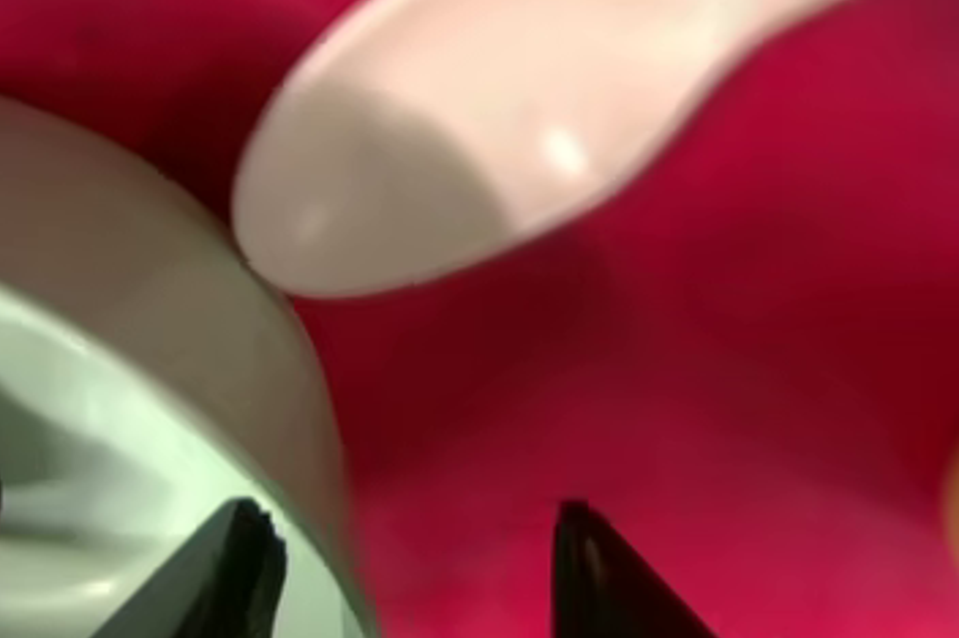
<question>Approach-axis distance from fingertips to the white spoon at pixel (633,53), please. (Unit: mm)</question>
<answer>17 millimetres</answer>
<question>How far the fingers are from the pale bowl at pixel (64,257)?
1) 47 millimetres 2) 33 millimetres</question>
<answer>1</answer>
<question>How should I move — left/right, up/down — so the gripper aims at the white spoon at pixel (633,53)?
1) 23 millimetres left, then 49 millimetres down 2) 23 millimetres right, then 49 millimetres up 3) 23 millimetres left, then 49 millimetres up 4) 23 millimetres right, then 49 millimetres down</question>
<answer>2</answer>
